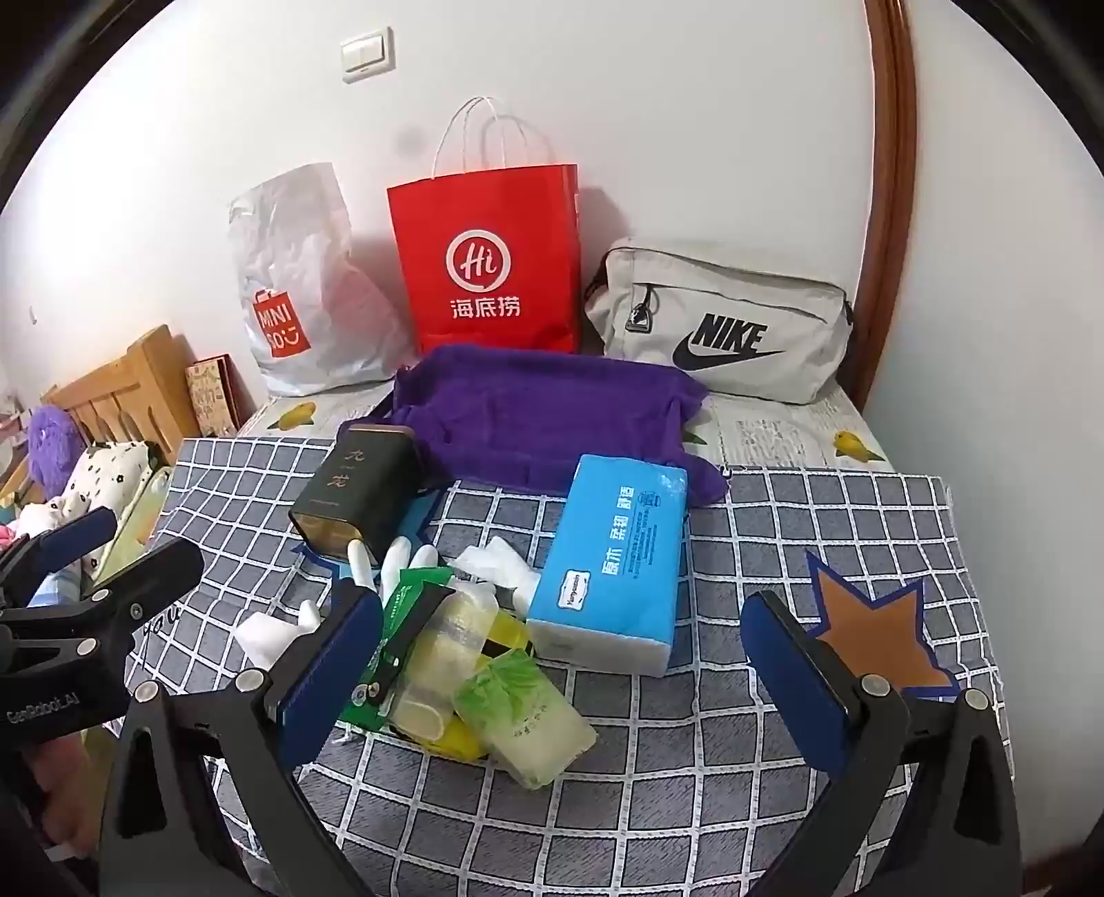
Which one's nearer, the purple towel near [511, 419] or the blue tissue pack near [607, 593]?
The blue tissue pack, I think.
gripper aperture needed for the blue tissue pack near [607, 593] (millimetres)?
I'd estimate 84 millimetres.
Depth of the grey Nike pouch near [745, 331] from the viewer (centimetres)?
Looks like 46.6 centimetres.
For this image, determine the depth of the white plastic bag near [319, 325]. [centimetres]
The white plastic bag near [319, 325] sits about 46.4 centimetres away.
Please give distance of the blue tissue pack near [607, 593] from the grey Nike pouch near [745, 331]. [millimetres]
About 383 millimetres.
